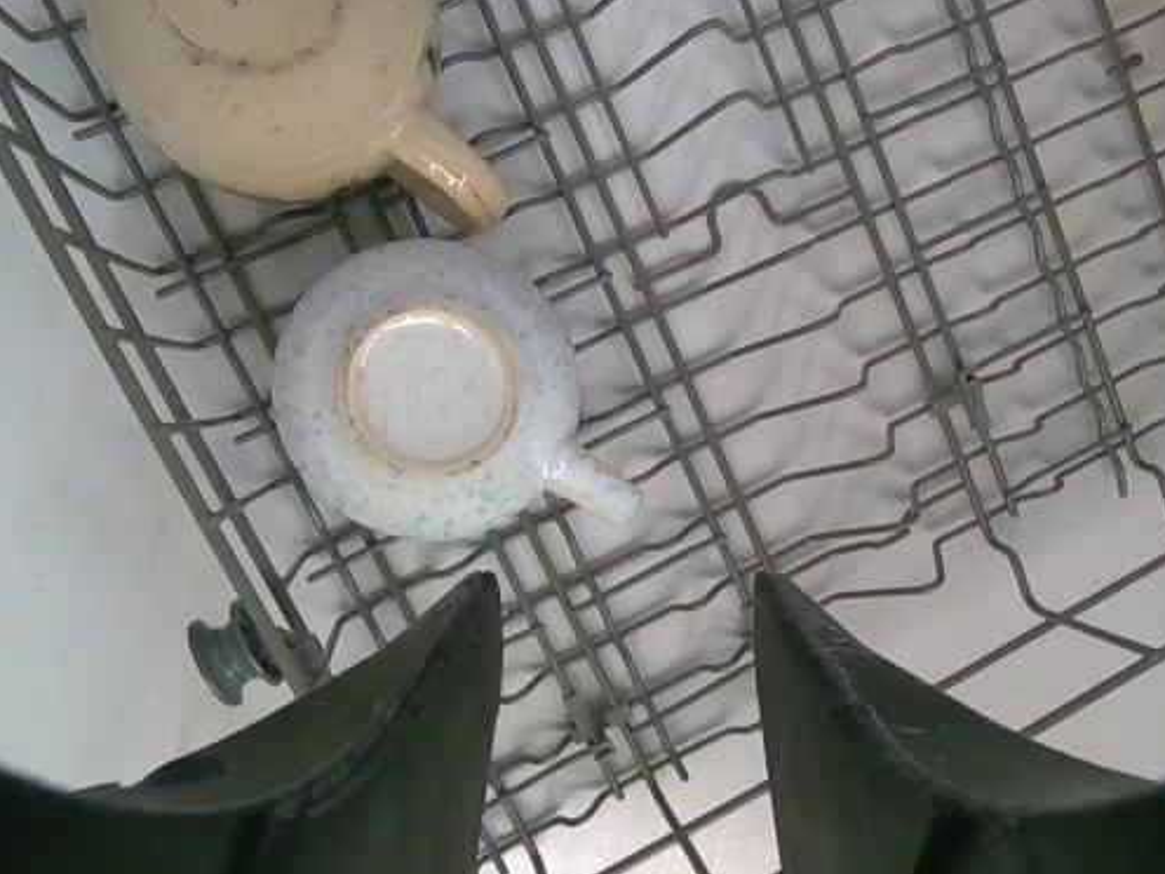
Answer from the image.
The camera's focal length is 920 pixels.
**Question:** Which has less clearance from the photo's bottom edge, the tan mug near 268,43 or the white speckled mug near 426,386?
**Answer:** the white speckled mug

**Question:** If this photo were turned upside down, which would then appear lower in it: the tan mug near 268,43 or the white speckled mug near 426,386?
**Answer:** the tan mug

